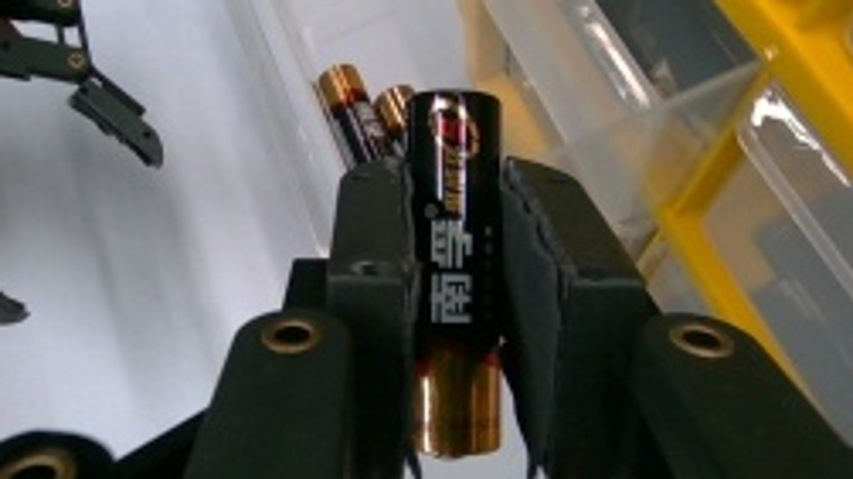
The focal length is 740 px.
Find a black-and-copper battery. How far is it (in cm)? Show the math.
Position in the image: (453, 117)
Endpoints: (451, 93), (460, 457)
Span in pixels = √((460 − 451)² + (457 − 93)²) = 364 px
Actual span ≈ 4.9 cm
Depth = focal length × actual span ÷ span in pixels = 740 × 4.9 ÷ 364 = 10.0 cm
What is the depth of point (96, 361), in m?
0.349
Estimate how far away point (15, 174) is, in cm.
39.6
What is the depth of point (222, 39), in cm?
41.8
